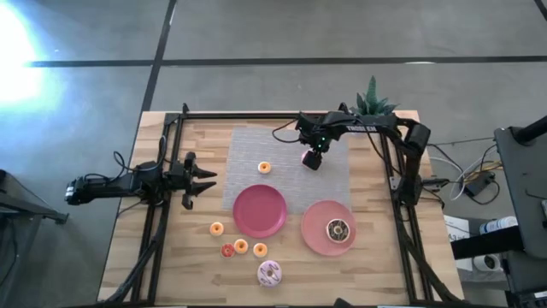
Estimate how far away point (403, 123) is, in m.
0.75
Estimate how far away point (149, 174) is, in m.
0.78
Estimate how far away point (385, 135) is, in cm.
74.0
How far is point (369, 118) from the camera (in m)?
0.77
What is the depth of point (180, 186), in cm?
86.4
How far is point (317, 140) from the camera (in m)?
0.96
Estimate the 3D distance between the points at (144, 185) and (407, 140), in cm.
77.0
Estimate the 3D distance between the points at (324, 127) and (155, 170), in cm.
52.0
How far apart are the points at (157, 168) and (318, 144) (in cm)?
53.2
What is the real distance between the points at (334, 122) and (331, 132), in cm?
3.3
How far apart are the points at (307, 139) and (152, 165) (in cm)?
52.3
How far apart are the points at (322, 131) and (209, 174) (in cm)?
39.0
